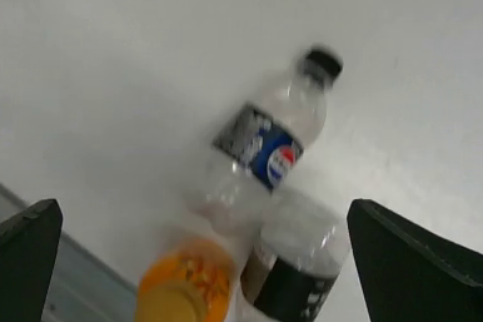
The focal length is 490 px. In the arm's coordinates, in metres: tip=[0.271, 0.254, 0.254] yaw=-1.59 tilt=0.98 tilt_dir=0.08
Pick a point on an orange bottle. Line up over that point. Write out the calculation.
Orange bottle: at (184, 291)
Spot straight below the gripper: (247, 201)
Gap right in the image ≈ -0.035 m
Gap up in the image ≈ -0.051 m
Image right, in the arm's axes = (cos(yaw), sin(yaw)) = (cos(-1.59), sin(-1.59)) = (-0.019, -1.000)
Image up, in the arm's axes = (-sin(yaw), cos(yaw)) = (1.000, -0.019)
Move = gap right · image right + gap up · image up = -0.035 · (-0.019, -1.000) + (-0.051) · (1.000, -0.019) = (-0.050, 0.036) m
Goal = tip + move = (0.271, 0.254) + (-0.050, 0.036) = (0.221, 0.290) m
Length of the move = √((-0.050)² + 0.036²) = 0.062 m
Lined up before moving (within 0.02 m)? 0.062 ≥ 0.02, so no
